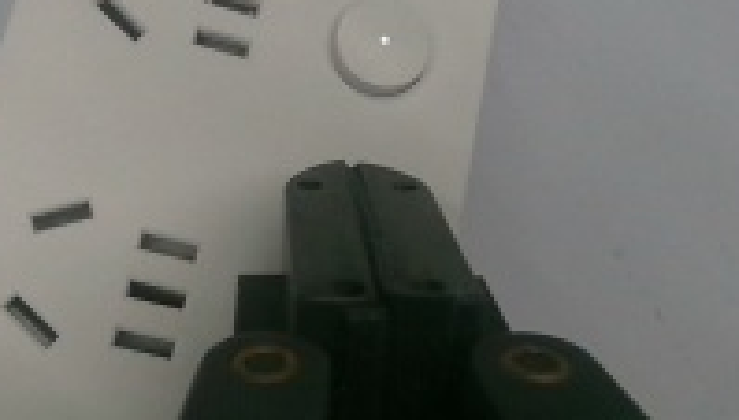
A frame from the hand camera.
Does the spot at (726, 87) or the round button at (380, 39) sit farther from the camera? The spot at (726, 87)
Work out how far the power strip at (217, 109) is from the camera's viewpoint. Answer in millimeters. Approximately 112 millimeters
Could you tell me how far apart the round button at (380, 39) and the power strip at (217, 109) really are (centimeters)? Approximately 3 centimeters
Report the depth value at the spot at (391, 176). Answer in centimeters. Approximately 11 centimeters
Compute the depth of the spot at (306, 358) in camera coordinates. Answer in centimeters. Approximately 7 centimeters
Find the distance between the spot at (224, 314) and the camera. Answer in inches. Approximately 4 inches
